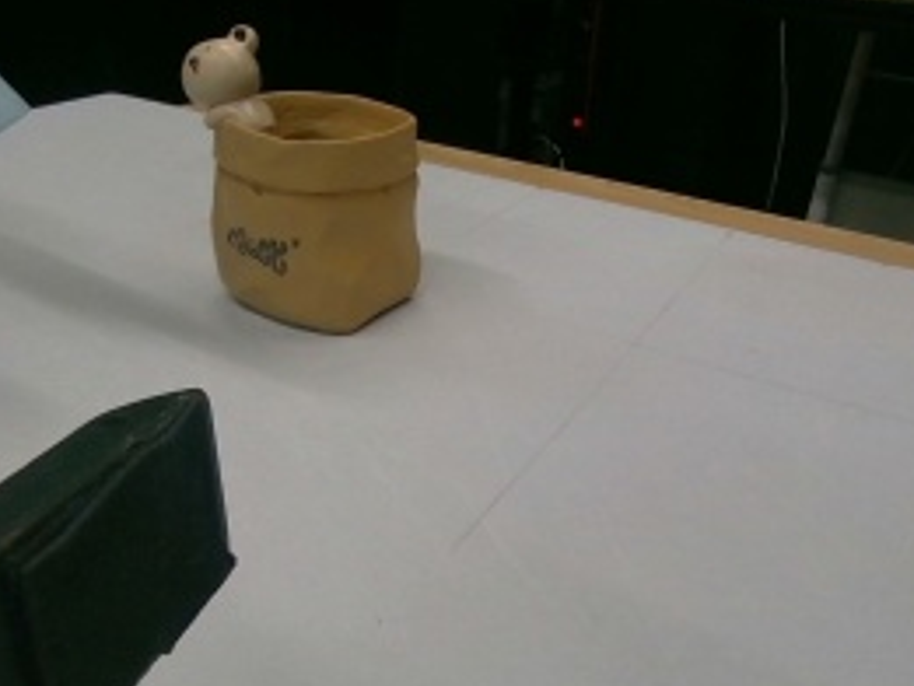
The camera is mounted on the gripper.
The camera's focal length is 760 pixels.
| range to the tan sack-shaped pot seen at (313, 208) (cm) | 27.5 |
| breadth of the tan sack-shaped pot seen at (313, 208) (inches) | 3.1 |
